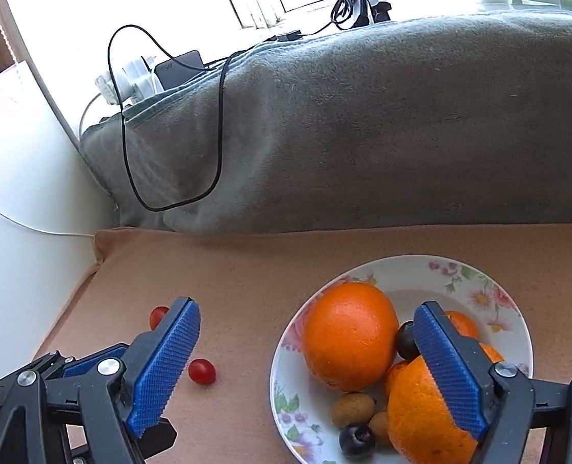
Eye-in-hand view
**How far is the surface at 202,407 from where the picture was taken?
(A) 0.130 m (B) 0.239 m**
B

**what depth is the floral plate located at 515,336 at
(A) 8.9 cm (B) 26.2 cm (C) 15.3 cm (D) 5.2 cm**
C

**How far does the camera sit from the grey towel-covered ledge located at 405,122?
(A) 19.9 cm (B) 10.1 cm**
A

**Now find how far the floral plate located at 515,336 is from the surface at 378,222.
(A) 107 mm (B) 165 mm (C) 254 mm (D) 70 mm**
B

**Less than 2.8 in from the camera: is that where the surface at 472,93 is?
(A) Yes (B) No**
B

